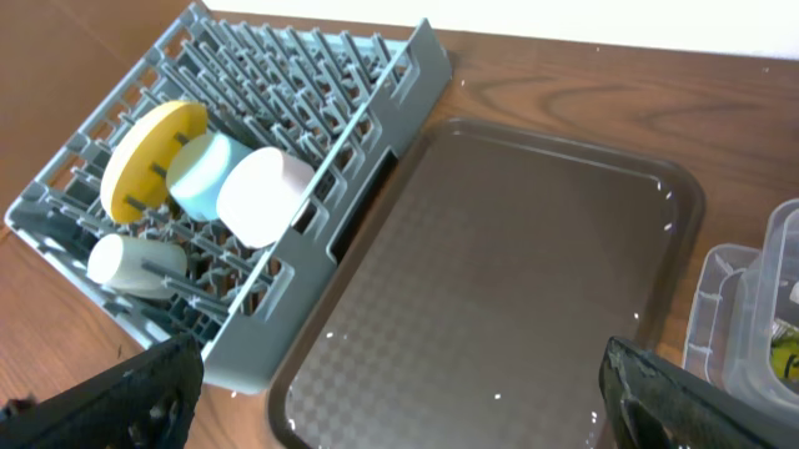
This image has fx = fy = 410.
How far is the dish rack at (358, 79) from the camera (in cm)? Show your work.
Actual size ≈ 44.3 cm
Opposite edges: (121, 326), (296, 31)
Apparent size = √((296 − 121)² + (326 − 31)²) = 343 px
Distance from the camera = focal length × actual size / apparent size = 410 × 44.3 / 343 = 53.0 cm
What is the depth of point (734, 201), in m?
0.36
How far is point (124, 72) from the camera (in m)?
0.82
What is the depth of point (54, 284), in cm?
63.6
